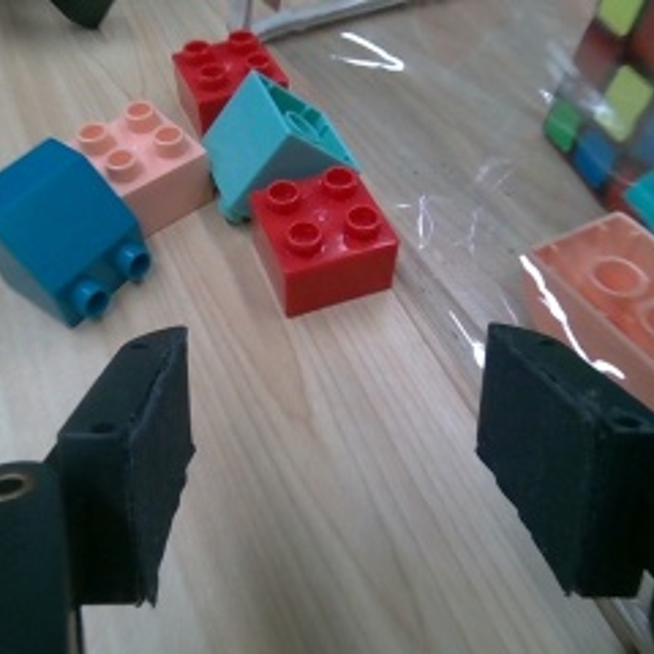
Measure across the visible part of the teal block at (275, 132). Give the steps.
Physical size ≈ 3.9 cm
Endpoints: (210, 164), (318, 112)
Size in the image = √((318 - 210)² + (164 - 112)²) = 120 px
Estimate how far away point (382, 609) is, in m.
0.12
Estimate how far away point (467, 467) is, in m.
0.14
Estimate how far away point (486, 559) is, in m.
0.13
